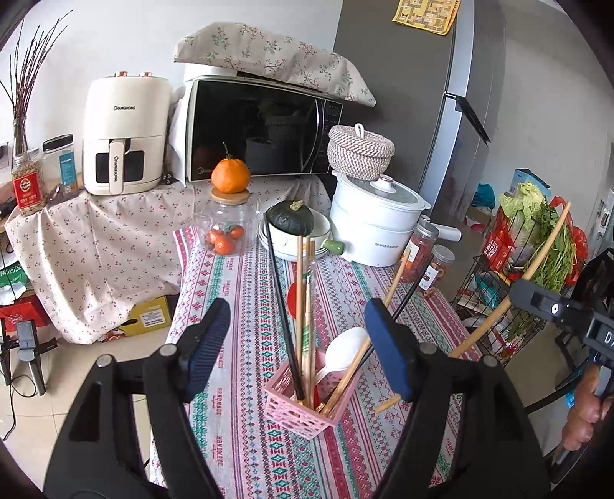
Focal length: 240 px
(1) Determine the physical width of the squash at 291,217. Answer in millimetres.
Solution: 102 mm
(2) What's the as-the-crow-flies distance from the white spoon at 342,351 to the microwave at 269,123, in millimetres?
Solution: 535 mm
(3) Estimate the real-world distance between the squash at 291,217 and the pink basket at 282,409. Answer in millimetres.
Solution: 364 mm
